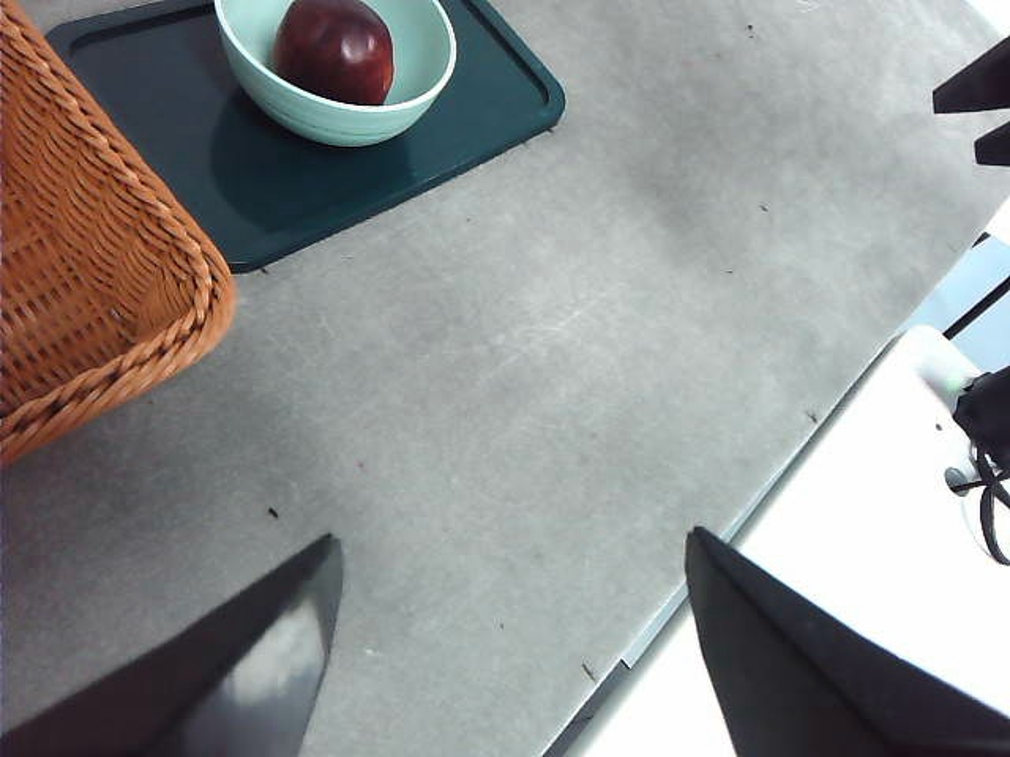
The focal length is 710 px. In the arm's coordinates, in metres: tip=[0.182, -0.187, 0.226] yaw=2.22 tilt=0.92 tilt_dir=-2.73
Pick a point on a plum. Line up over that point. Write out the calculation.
Plum: at (333, 49)
Where the gripper would land: (365, 696)
Gap right in the picture ≈ -0.056 m
Gap up in the picture ≈ 0.282 m
Picture right, in the arm's axes = (cos(yaw), sin(yaw)) = (cos(2.22), sin(2.22)) = (-0.605, 0.797)
Picture up, in the arm's axes = (-sin(yaw), cos(yaw)) = (-0.797, -0.605)
Move = gap right × picture right + gap up × picture up = -0.056 × (-0.605, 0.797) + 0.282 × (-0.797, -0.605) = (-0.191, -0.215) m
Target = tip + move = (0.182, -0.187) + (-0.191, -0.215) = (-0.009, -0.402) m
Distance to move = √((-0.191)² + (-0.215)²) = 0.288 m
Lined up to begin with (within 0.02 m)? 0.288 ≥ 0.02, so no
